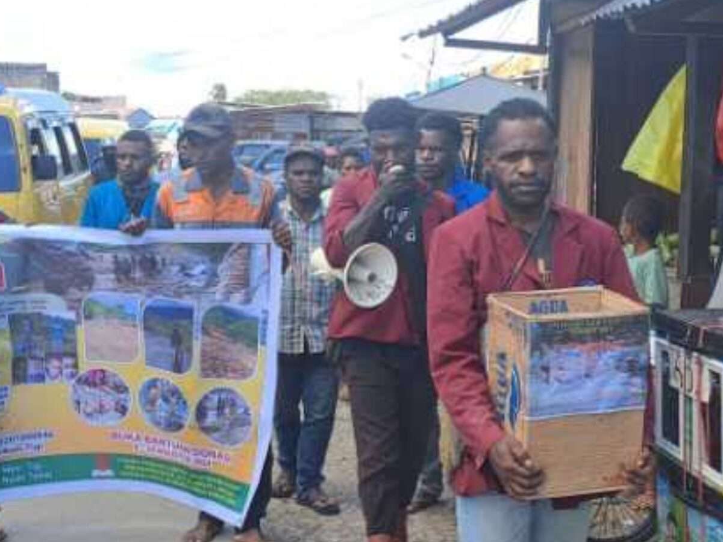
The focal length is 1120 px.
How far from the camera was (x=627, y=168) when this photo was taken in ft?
24.3

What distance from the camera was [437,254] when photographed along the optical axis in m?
3.29

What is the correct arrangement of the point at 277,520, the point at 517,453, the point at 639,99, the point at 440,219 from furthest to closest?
the point at 639,99
the point at 277,520
the point at 440,219
the point at 517,453

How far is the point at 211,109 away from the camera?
207 inches

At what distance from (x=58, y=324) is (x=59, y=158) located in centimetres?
731

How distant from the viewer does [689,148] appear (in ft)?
21.6

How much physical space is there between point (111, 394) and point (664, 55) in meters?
5.36

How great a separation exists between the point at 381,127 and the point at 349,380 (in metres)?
1.12

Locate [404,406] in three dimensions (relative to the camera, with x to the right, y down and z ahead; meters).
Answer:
(0.18, 0.56, 4.61)

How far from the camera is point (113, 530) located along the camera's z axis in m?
5.51

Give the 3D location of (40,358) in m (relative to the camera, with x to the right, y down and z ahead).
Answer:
(-1.47, 0.40, 5.09)

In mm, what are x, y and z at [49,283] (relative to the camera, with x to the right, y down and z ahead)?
(-1416, 56, 5077)

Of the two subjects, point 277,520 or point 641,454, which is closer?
point 641,454

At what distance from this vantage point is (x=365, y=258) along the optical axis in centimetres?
448

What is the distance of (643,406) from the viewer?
2993mm

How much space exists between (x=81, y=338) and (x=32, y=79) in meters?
35.8

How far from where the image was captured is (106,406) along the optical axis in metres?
5.14

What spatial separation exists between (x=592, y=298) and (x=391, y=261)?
1.47 m

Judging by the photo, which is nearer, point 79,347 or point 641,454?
point 641,454

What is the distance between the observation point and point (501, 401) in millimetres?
3059

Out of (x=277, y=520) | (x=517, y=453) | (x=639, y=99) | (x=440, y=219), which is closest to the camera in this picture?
(x=517, y=453)

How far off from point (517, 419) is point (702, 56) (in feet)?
14.0

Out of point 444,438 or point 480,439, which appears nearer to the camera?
point 480,439
